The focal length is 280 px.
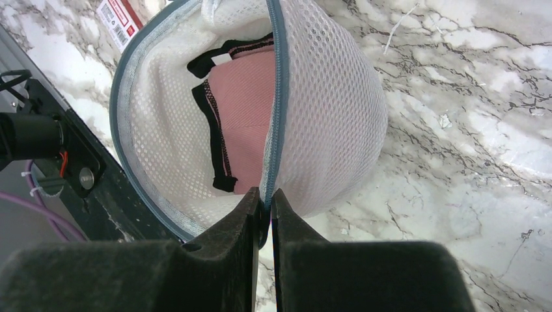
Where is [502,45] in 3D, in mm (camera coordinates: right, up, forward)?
(160, 80, 198)

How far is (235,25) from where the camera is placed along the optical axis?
7.29 inches

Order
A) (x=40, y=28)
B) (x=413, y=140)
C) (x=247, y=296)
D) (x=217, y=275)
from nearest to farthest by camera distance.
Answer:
(x=217, y=275) → (x=247, y=296) → (x=413, y=140) → (x=40, y=28)

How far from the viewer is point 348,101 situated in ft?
0.510

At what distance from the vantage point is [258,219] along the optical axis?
4.77 inches

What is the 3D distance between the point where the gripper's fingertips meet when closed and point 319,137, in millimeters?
40

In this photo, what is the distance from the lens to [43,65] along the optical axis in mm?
414

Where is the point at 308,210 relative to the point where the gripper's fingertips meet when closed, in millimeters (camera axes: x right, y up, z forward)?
(25, -13, 22)

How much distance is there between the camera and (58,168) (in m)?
0.410

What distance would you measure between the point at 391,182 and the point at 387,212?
0.085 ft

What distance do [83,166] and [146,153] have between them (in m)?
0.270

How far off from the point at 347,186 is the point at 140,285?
6.62 inches

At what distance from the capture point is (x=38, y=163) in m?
0.435

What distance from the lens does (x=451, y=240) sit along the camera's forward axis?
22.2cm

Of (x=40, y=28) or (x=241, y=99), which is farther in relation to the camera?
(x=40, y=28)

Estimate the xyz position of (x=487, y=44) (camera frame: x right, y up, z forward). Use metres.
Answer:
(0.152, 0.082, 0.201)

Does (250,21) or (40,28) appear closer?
(250,21)

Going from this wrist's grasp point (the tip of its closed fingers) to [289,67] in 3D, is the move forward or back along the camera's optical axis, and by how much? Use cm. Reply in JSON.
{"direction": "back", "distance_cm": 2.6}

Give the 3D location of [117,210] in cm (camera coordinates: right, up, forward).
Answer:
(-21.4, -7.1, 37.3)

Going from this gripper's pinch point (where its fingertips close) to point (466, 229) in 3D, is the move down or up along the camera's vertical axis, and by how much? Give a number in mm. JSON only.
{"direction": "down", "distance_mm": 38}

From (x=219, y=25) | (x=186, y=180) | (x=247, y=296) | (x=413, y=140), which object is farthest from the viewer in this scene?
(x=413, y=140)

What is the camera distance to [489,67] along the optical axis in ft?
0.663

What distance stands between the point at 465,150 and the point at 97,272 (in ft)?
0.801

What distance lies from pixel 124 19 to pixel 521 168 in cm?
40.7

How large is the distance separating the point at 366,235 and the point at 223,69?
185mm

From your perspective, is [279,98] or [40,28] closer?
[279,98]

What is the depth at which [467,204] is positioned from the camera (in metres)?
0.215
